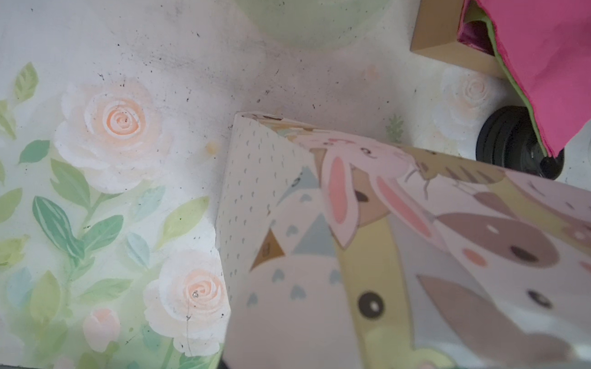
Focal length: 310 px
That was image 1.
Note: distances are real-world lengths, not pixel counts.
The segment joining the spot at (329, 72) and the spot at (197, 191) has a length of 17.1cm.
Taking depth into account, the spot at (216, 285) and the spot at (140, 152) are 14.6cm apart.
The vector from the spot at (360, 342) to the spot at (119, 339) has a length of 31.0cm.
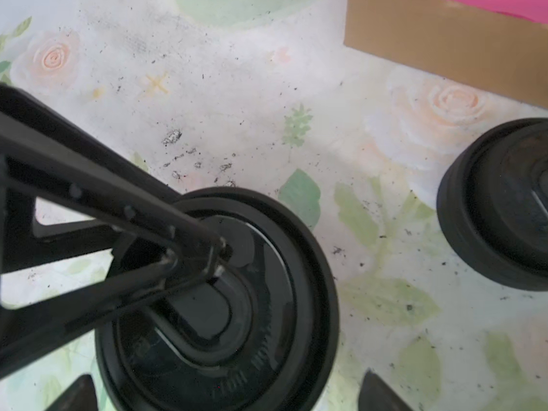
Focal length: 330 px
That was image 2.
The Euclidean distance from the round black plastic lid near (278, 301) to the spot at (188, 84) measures 23.7cm.
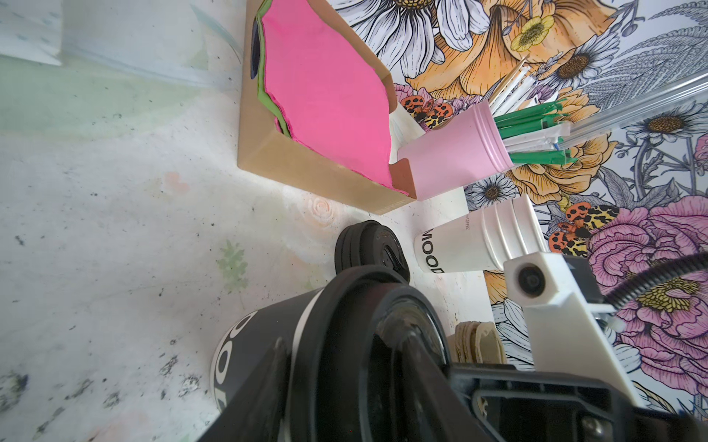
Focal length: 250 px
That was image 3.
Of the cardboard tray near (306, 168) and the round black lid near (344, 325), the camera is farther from the cardboard tray.
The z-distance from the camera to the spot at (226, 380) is 12.6cm.
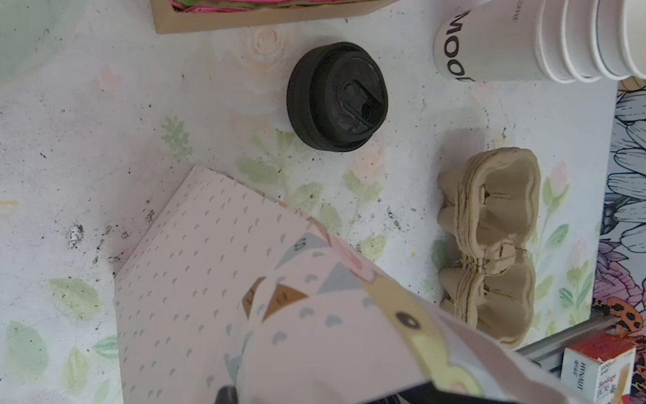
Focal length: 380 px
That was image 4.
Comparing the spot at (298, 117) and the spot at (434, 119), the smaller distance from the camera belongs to the spot at (298, 117).
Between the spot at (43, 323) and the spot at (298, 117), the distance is 25.9cm.
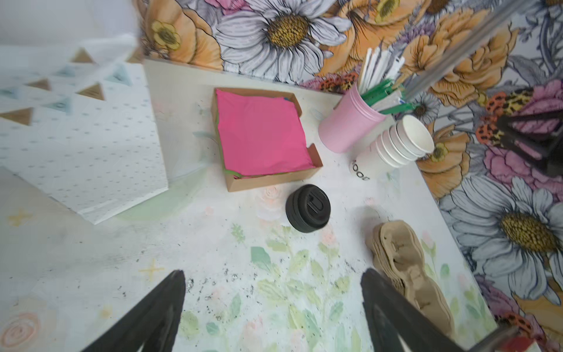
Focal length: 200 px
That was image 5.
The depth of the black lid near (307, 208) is 38.7cm.
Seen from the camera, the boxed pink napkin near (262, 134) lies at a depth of 43.5cm.
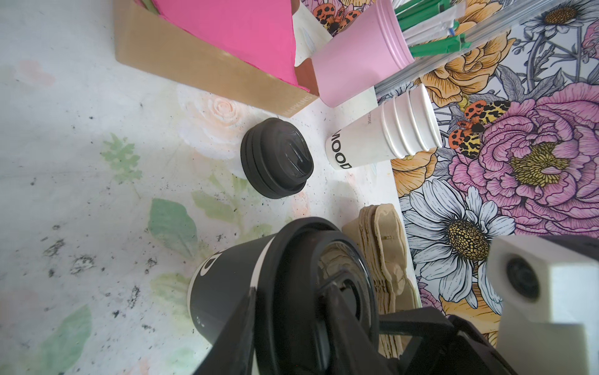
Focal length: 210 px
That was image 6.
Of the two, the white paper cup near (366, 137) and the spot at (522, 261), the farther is the white paper cup near (366, 137).
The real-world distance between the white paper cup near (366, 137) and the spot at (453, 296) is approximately 56.0cm.
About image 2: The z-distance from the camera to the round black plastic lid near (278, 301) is 10.5cm.
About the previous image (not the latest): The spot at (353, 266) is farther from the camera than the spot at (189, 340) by 15.1cm.
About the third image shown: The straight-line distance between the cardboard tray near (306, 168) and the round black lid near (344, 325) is 15.1cm.
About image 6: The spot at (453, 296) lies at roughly 58.3cm from the camera.
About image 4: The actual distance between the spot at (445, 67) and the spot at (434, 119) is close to 5.2cm.
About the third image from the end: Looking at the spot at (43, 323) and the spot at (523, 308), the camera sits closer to the spot at (43, 323).
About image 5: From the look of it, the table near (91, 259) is 27.6cm from the camera.
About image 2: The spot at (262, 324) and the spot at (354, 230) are 14.3cm apart.
